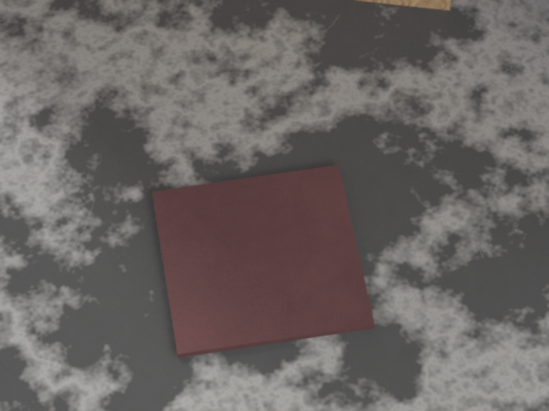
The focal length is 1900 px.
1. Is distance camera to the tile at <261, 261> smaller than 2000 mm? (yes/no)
yes
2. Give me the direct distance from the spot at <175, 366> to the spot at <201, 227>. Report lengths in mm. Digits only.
61
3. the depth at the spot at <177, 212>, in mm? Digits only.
742
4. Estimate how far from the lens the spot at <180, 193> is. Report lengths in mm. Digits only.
747
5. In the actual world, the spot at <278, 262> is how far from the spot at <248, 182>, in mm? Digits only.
39
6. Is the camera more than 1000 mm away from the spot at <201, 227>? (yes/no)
no
